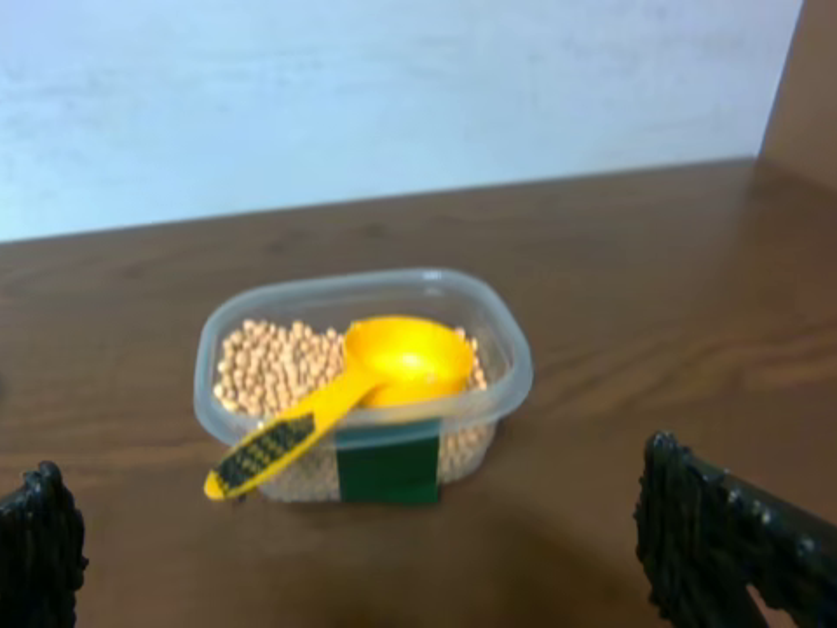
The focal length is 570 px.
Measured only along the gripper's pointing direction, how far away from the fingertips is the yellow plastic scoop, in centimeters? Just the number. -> 17.1
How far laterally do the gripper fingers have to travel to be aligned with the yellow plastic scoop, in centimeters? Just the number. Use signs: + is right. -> 3.1
